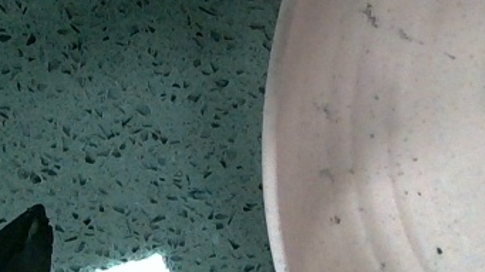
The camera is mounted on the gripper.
What two moves in the plane perpendicular to the gripper's axis would put the TCP in line with the cream-beige plate near [481, 53]? In mm, please.

That's 47 millimetres right and 16 millimetres up.

What's the depth of the cream-beige plate near [481, 53] in this frame? In mm, please.

Estimated at 127 millimetres.

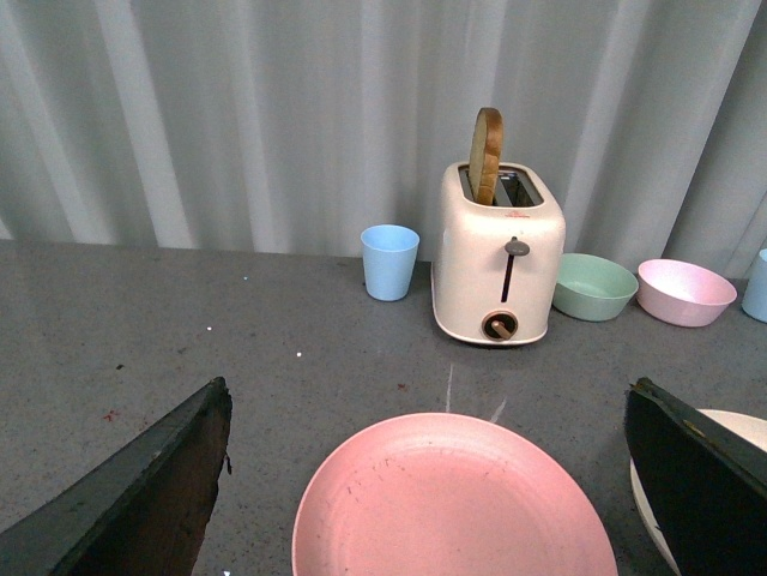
What's the depth of the pink plate near [424, 495] in this frame? In mm, please.

Estimated at 402 millimetres.

